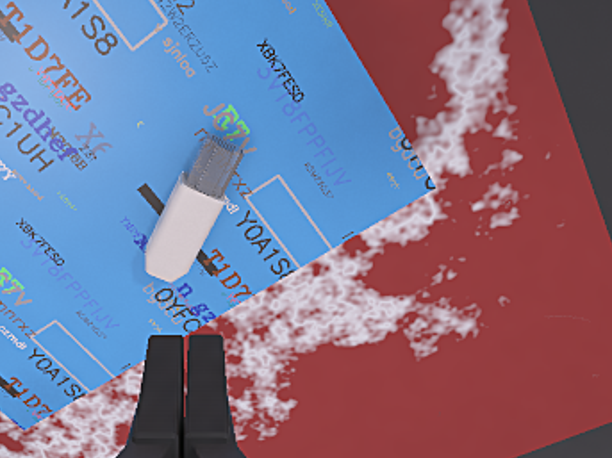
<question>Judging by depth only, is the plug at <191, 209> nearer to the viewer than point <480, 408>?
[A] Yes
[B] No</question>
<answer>[A]</answer>
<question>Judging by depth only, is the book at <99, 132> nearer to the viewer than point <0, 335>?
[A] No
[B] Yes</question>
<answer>[B]</answer>
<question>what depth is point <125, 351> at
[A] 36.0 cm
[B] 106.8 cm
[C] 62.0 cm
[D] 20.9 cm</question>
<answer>[D]</answer>
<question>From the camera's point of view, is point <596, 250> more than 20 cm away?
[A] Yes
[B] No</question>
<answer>[A]</answer>
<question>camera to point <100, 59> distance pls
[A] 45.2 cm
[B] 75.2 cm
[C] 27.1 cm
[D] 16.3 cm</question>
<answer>[D]</answer>
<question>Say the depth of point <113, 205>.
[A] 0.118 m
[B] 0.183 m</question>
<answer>[B]</answer>
